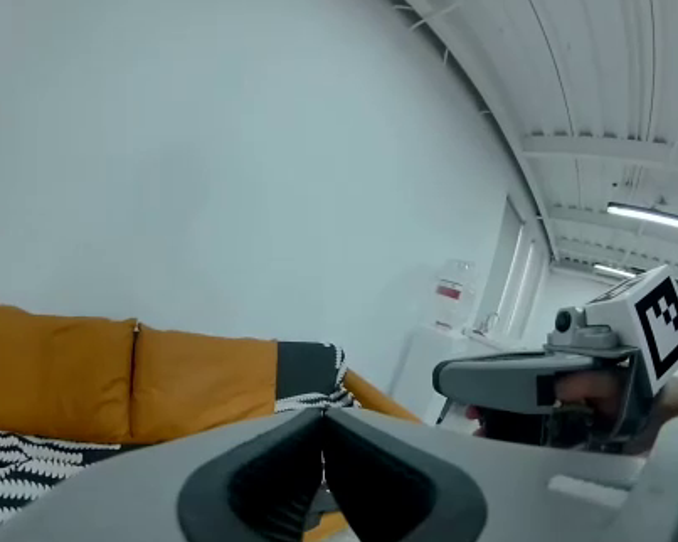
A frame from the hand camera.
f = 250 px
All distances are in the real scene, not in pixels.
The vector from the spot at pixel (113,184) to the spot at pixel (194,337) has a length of 587 mm.
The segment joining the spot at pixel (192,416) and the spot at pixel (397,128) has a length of 1683 mm.
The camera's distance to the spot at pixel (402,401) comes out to 1763 mm.
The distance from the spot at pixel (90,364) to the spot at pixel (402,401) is 1882 mm.
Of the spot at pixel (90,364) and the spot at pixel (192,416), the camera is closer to the spot at pixel (90,364).
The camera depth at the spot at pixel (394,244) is 1523 mm.
